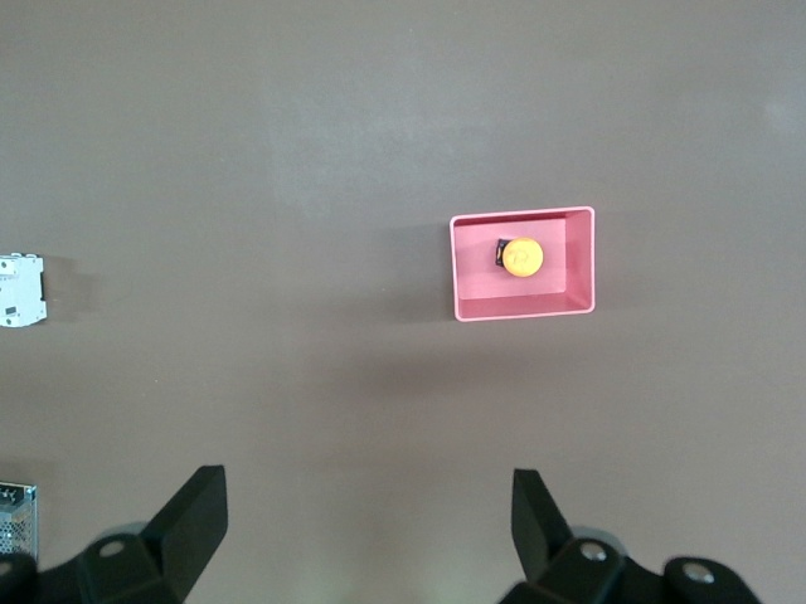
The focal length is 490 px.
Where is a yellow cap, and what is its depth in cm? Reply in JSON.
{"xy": [522, 252], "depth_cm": 47.9}
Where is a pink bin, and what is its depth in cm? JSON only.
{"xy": [488, 292], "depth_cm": 56.9}
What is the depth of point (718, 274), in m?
0.562
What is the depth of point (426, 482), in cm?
61.7
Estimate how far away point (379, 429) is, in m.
0.605
